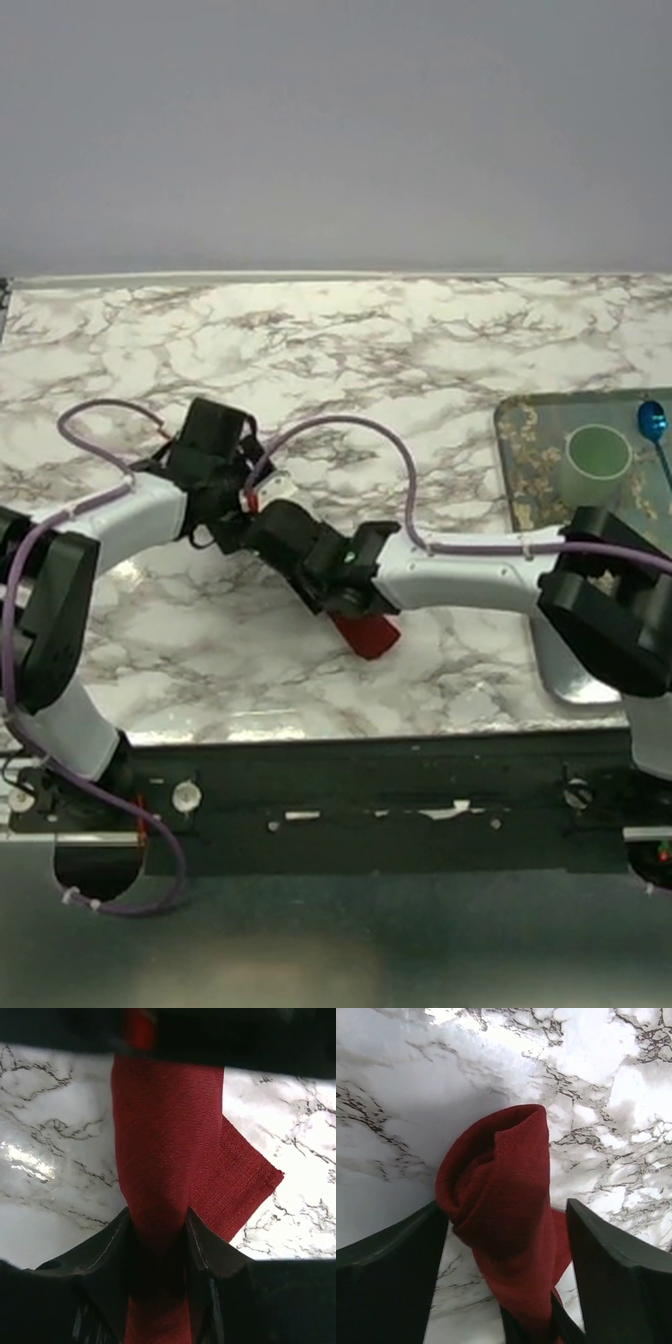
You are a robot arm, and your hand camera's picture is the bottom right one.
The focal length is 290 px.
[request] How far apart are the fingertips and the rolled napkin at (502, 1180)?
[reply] The Euclidean distance from the gripper fingertips to the rolled napkin at (502, 1180) is 4.0 centimetres.
